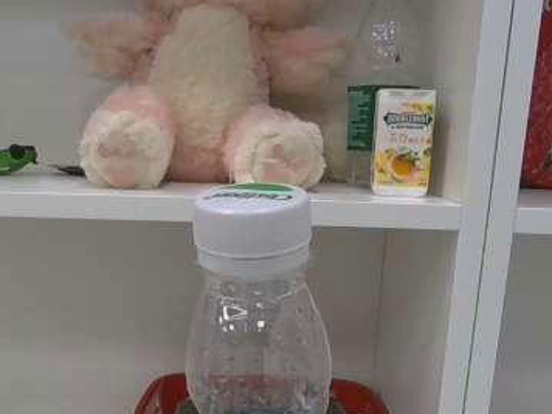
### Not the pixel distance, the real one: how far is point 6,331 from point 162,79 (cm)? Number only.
36.4

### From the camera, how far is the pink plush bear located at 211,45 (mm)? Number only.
535

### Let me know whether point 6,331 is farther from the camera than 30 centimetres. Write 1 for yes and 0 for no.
1

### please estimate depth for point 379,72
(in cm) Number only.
51.6

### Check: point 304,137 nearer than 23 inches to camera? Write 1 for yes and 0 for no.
1

